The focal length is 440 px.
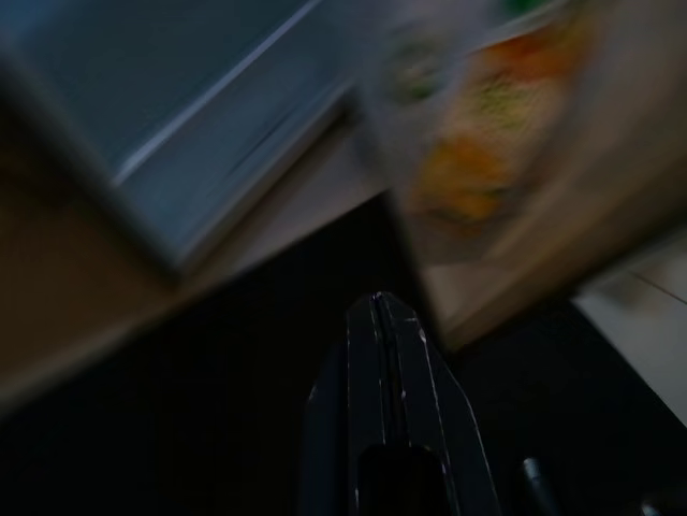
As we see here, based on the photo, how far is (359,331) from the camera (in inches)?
3.41

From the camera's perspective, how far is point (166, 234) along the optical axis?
641 millimetres

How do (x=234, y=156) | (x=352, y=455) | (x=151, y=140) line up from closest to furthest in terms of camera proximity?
(x=352, y=455), (x=151, y=140), (x=234, y=156)

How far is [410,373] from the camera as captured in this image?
76mm

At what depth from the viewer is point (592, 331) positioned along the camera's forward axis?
688 millimetres

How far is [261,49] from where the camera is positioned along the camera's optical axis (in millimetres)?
607

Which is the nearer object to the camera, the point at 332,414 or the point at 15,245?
the point at 332,414

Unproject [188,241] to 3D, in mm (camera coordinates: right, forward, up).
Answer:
(-256, 692, 23)

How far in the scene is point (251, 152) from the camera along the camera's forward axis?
0.676 m

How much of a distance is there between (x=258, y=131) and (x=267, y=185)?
11.5 centimetres

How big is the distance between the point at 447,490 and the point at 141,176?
557 mm

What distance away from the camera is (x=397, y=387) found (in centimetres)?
7.3

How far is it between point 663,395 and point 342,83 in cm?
71.4

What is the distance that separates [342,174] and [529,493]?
0.587 m

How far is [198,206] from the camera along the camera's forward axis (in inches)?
26.09

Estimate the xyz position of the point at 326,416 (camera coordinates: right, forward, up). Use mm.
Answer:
(-4, 72, -27)

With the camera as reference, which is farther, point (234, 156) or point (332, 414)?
point (234, 156)

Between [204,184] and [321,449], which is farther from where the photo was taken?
[204,184]

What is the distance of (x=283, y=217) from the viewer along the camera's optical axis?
0.785m

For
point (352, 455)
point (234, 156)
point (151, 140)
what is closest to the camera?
point (352, 455)

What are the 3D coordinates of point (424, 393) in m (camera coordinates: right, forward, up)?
(0.013, 0.072, -0.023)

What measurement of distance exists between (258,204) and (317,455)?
74.5 centimetres
